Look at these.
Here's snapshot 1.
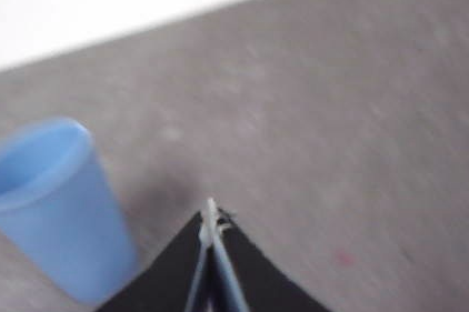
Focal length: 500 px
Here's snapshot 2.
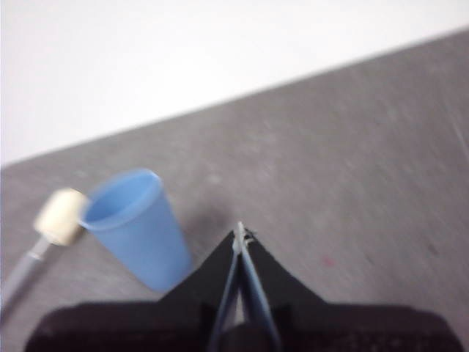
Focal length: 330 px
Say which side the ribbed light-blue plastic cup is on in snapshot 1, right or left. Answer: left
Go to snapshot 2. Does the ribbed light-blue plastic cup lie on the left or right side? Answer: left
